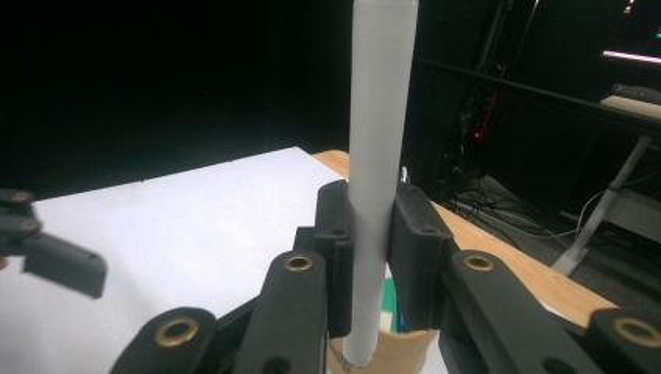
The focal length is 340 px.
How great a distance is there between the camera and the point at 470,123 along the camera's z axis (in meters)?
1.915

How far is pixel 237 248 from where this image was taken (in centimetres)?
35.2

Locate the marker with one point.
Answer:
(378, 156)

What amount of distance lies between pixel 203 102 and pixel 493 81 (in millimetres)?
889

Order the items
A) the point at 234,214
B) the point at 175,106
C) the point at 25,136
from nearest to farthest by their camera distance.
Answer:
the point at 234,214 → the point at 25,136 → the point at 175,106

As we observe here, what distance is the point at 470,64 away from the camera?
4.411 feet

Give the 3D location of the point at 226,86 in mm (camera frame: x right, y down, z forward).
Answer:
(-337, -325, 1093)

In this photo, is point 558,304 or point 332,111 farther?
point 332,111

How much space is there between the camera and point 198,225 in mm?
375

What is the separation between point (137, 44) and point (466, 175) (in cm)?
175.1

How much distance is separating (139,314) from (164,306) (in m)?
0.018

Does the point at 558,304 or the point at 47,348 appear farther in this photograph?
the point at 558,304

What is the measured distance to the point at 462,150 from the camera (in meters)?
1.867

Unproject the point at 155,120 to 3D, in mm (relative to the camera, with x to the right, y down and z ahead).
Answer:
(-502, -189, 963)

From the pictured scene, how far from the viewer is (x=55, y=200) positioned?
0.375m

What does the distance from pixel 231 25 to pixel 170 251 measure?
0.894 metres

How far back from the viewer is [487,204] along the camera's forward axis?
1875mm

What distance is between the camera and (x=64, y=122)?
2.681ft
